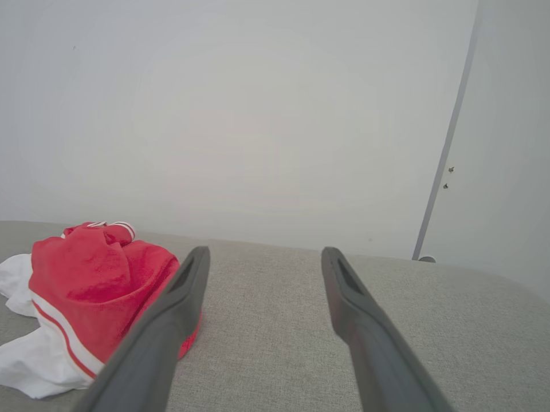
The spot at pixel (215,147) — depth (m)? Tell me briefly.
Close to 0.60 meters.
Identify the one closer to the camera: the spot at pixel (136,25) or the spot at pixel (299,357). Answer in a sentence.
The spot at pixel (299,357) is nearer the lens.
Distance from the spot at pixel (136,25) to the spot at pixel (96,30) (m)? Tell me briefly.
~0.09 meters
In this photo, does the spot at pixel (96,30) lie less than 0.2 meters from the point the shot was taken from? Answer yes or no.
no
Using depth, how far is the spot at pixel (305,193) from the spot at pixel (299,357) (m)? Tell me briefly.
Best guess: 0.39 meters.
